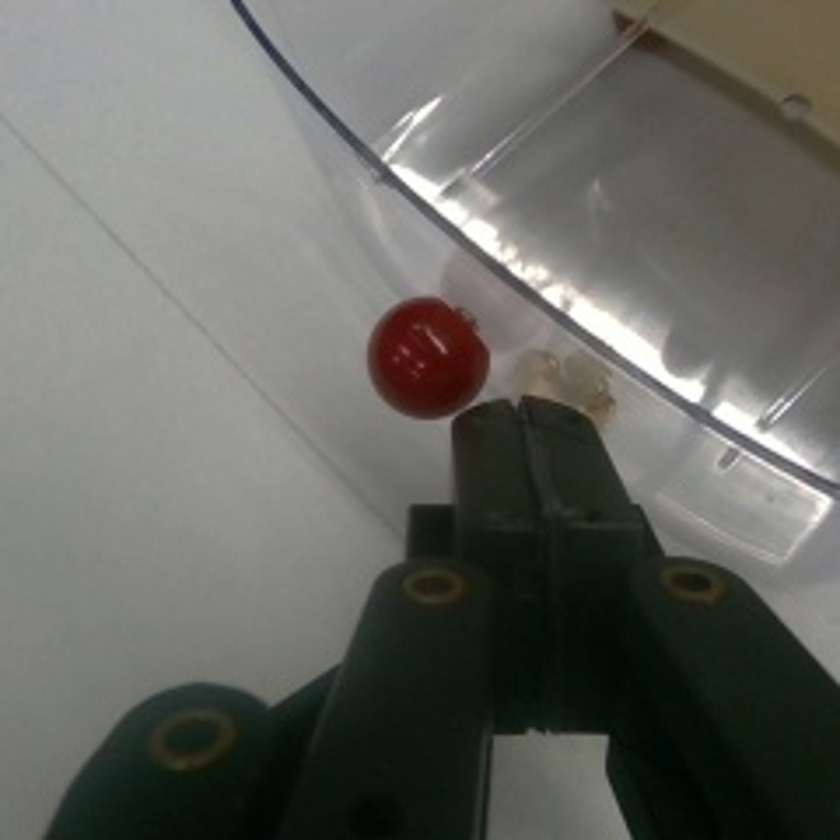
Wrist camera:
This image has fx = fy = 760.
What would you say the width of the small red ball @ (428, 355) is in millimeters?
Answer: About 19mm.
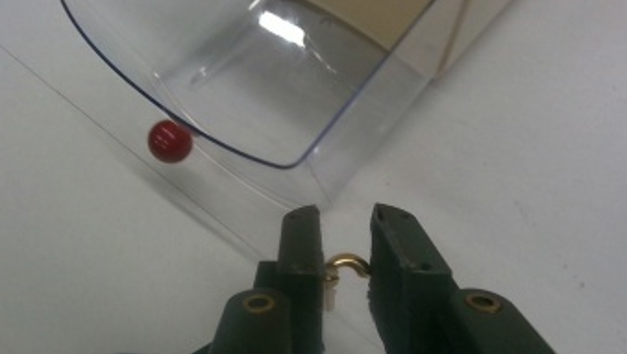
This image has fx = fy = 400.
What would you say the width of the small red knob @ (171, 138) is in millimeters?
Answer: About 16mm.
